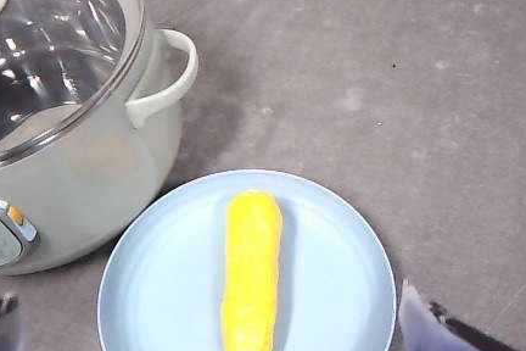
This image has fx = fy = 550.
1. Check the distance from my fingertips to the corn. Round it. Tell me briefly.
Measured at the fingertips, my distance to the corn is 0.23 m.
